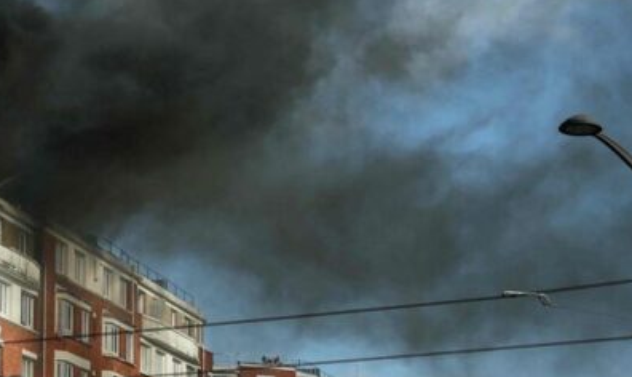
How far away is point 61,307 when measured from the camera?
7183 cm

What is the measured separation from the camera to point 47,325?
7293 centimetres

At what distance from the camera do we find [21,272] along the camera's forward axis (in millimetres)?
69833

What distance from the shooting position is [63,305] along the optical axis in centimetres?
7202

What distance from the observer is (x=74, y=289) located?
7257cm

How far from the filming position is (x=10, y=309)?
7117cm

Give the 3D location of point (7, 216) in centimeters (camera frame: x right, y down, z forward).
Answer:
(-1159, 104, 6241)

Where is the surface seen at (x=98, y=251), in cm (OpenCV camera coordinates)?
(-936, 271, 7171)

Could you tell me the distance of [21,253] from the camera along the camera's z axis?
67570 millimetres

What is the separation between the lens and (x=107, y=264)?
243 ft

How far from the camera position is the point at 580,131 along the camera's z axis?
86.3 feet

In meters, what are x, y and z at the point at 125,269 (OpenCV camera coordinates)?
(-8.71, 3.68, 76.24)
